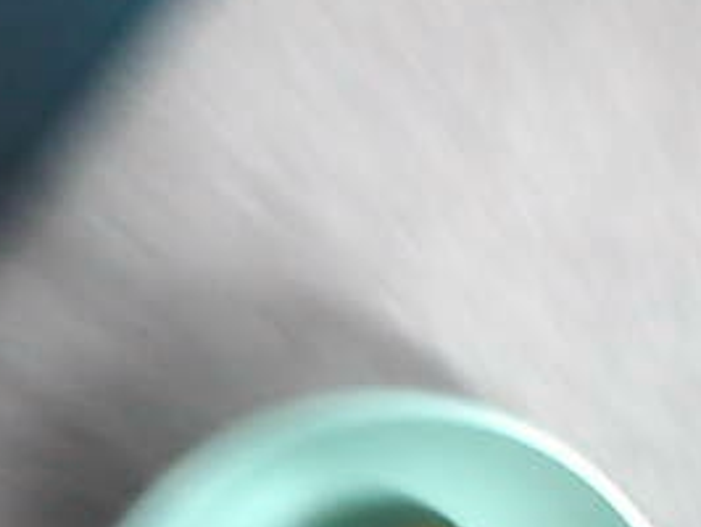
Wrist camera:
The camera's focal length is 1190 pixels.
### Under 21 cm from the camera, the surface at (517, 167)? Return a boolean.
false

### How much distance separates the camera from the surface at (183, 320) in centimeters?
Close to 28.0 cm.

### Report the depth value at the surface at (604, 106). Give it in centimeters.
It's 30.3 cm away.

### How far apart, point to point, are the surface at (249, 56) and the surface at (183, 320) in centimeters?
That's roughly 6.7 cm.

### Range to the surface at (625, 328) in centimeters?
29.1 cm or so.

